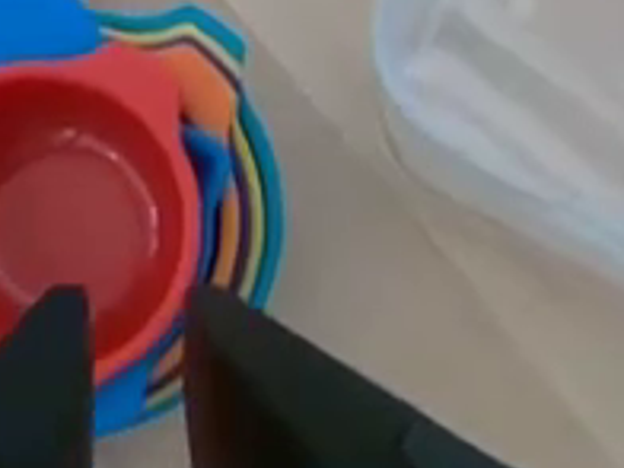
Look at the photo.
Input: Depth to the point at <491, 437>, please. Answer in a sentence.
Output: From where the picture was taken, the point at <491, 437> is about 25.6 cm away.
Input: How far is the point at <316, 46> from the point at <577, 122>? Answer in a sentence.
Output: Measured point to point, the point at <316, 46> and the point at <577, 122> are 6.2 cm apart.
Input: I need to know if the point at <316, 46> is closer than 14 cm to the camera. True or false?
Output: False.
